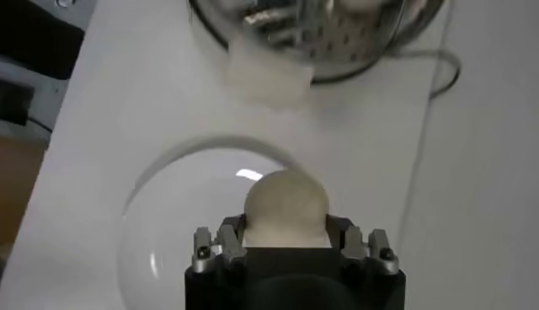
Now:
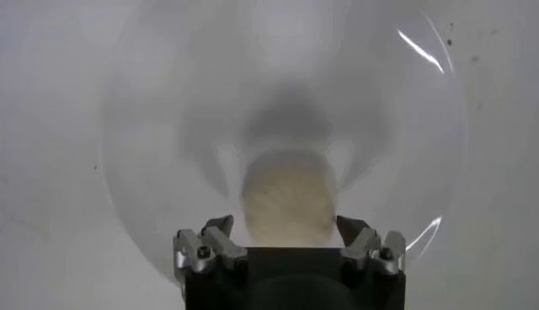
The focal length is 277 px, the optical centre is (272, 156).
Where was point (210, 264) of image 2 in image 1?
on the gripper
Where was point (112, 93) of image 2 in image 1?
[131, 208]
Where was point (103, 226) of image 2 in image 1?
[97, 278]
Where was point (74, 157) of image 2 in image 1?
[94, 234]
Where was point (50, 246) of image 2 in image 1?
[59, 284]
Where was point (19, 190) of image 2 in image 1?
[53, 246]
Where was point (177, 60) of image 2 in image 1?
[173, 197]
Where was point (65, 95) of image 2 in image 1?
[101, 197]
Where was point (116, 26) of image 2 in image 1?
[144, 166]
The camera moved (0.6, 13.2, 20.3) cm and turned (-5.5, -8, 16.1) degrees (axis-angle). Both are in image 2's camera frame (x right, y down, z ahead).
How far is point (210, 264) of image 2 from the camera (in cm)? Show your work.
In image 1: it moves with the camera, so can't triangulate
Depth by eye ≈ 14.1 cm
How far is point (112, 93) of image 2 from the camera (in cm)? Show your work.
In image 1: (131, 208)
Lens distortion: small
Without the rotation = (131, 208) rotated by (5.5, 8, -16.1) degrees = (193, 208)
Shift in y = 208 - 93 = 115 px
Pixels from centre = 208 - 156 = 52 px
Depth = (focal length * move down - pixels from centre * move ahead) / shift = (277 * 13.2 - 52 * 20.3) / 115 = (3656.4 - 1055.6) / 115 = 2600.8 / 115 = 22.6 cm
